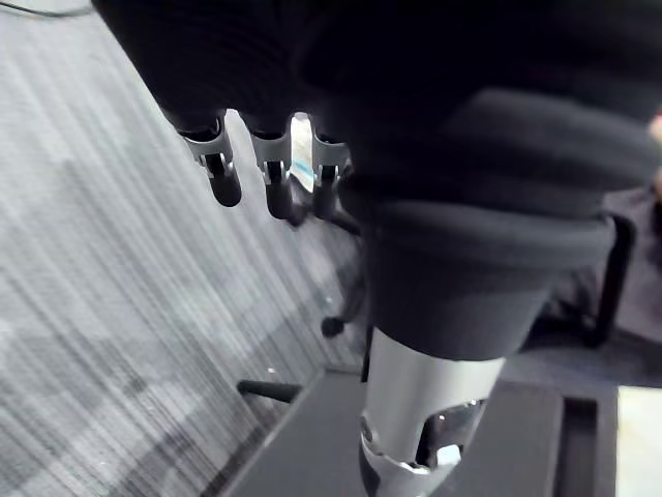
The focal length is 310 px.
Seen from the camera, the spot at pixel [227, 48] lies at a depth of 6.2 centimetres.
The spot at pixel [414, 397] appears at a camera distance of 8.6 centimetres.
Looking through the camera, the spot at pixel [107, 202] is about 53.9 centimetres away.
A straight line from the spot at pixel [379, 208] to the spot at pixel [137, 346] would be 62.5 centimetres long.
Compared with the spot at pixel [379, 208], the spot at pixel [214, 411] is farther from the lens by 56.6 centimetres.
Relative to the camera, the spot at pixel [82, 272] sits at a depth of 50.5 centimetres.
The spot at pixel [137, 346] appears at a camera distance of 54.7 centimetres.
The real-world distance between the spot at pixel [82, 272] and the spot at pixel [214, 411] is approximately 35.2 centimetres.
